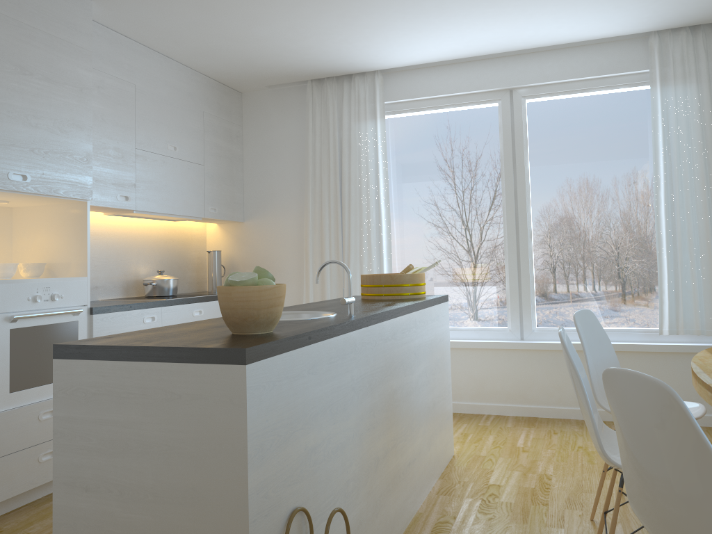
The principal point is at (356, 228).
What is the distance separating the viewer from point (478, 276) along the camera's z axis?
4.78 metres

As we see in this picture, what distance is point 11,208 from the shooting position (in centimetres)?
364

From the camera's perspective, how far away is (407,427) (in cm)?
275

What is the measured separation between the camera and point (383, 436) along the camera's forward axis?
2429 mm

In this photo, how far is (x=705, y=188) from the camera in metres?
4.10

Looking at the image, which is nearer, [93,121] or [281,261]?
[93,121]

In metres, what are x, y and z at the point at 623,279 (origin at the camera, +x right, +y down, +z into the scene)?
(1.92, 0.37, 4.43)

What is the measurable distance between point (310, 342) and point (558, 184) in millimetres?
3305

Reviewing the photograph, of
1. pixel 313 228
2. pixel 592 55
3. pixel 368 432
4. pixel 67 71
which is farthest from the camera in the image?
pixel 313 228

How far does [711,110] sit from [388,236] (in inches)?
95.5

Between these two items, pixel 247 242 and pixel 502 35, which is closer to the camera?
pixel 502 35

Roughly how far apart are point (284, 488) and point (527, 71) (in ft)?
12.6

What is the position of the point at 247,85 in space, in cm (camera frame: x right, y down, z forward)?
(-93, -122, 525)

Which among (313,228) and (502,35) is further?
(313,228)

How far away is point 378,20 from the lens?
3.94 meters

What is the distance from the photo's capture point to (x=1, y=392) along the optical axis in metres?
2.89

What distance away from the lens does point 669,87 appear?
425 centimetres

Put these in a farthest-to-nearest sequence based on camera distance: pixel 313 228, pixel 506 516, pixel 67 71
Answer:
pixel 313 228 > pixel 67 71 > pixel 506 516

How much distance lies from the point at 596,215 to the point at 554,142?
63 centimetres

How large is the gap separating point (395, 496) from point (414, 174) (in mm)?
2912

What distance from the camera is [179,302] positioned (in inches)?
164

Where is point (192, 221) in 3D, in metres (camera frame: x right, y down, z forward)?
(-1.42, -0.06, 5.34)

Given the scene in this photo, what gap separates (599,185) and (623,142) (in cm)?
35
